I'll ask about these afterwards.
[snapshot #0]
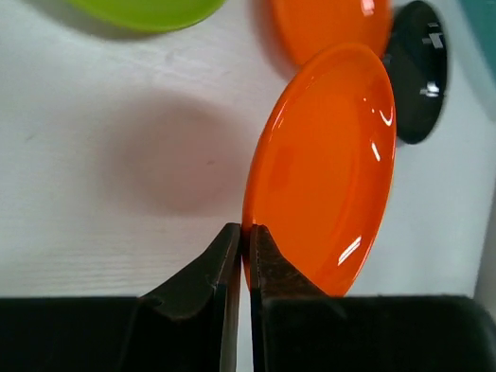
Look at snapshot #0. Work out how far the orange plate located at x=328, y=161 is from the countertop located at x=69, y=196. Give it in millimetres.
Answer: 143 mm
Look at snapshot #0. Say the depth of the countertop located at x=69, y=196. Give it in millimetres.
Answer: 202 mm
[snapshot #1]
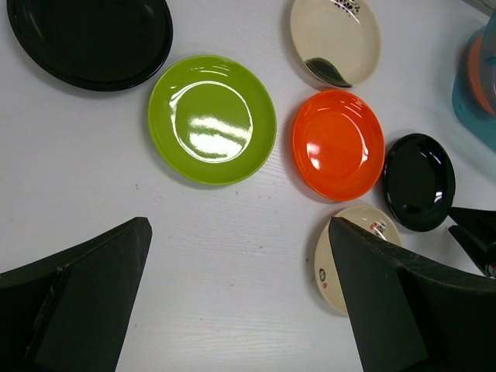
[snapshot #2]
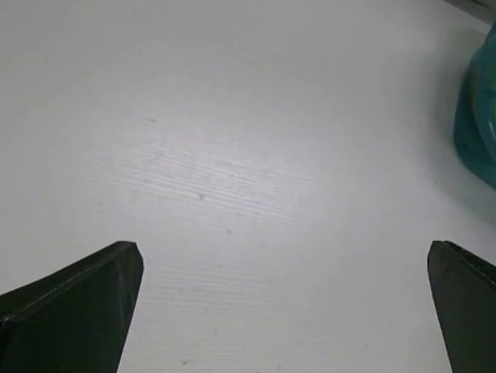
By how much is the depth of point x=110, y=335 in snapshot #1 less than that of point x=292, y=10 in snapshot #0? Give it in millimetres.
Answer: 166 mm
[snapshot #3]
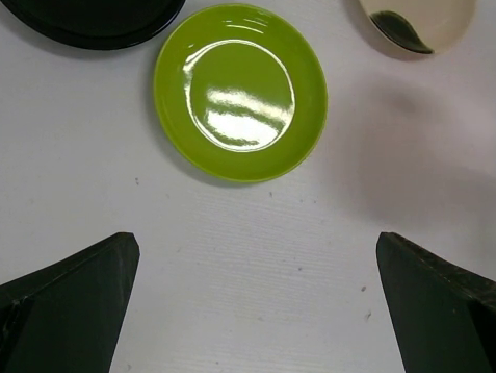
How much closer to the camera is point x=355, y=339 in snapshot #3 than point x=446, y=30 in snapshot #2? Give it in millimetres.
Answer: 253 mm
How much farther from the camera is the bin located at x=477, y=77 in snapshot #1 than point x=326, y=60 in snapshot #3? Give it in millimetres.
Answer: 92 mm
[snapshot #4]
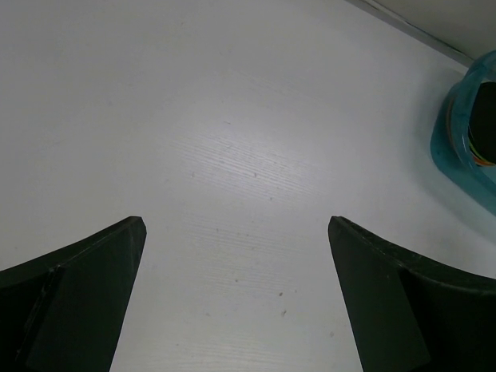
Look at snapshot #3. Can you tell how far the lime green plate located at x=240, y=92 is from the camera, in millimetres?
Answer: 354 mm
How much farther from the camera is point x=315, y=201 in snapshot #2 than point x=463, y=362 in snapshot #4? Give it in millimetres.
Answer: 444 mm
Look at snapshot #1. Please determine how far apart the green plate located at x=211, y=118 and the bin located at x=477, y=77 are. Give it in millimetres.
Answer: 431 mm
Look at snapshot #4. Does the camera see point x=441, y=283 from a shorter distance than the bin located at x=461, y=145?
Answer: yes
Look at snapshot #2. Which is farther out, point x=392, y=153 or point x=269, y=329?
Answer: point x=392, y=153
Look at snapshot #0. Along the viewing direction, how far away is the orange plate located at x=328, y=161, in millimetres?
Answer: 206 mm
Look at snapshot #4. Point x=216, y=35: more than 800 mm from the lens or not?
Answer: no
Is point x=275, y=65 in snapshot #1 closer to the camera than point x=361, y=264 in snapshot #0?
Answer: no
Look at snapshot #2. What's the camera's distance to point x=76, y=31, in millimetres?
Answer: 439 mm
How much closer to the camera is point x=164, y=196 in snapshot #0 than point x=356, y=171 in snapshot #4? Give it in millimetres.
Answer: 266 mm
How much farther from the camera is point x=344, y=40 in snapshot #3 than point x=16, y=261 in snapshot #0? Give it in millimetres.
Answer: 199 mm
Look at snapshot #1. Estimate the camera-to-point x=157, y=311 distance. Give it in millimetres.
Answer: 329 mm
